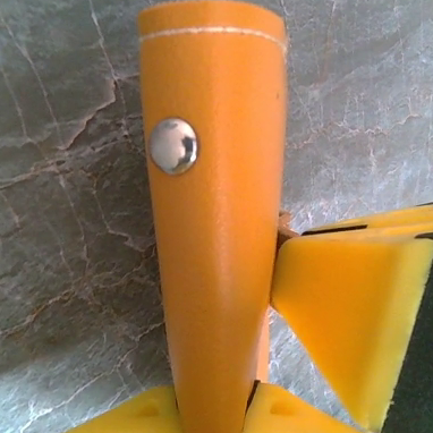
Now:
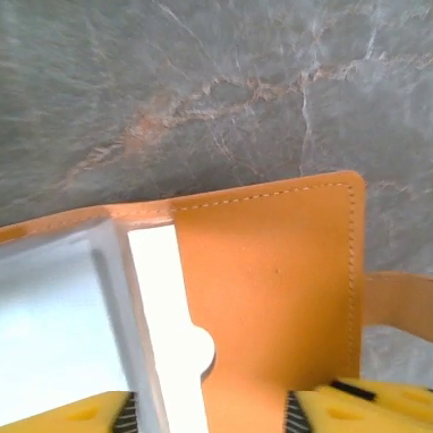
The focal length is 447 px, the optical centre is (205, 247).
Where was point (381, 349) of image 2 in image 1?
[379, 151]
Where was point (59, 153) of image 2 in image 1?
out of view
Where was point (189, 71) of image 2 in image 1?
out of view
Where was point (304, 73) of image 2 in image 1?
out of view
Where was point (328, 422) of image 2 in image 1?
on the gripper
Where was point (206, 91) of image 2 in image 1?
out of view
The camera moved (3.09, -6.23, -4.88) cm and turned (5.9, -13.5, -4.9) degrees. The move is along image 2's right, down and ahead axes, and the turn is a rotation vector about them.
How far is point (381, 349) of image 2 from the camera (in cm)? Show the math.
Same point in image 1: (379, 151)
Lens distortion: small
Without the rotation = (379, 151) rotated by (-5.9, 13.5, 4.9) degrees = (518, 211)
Disparity in y = 211 - 349 = -138 px
Pixels from centre = 211 - 247 = -36 px
Depth = (focal length × move down - pixels from centre × move ahead) / disparity = (447 × (-6.23) - (-36) × (-4.88)) / (-138) = (-2784.81 - 175.68) / (-138) = -2960.49 / (-138) = 21.5 cm
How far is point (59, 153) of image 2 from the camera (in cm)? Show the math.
Same point in image 1: out of view, so can't triangulate
Depth ≈ 12.5 cm
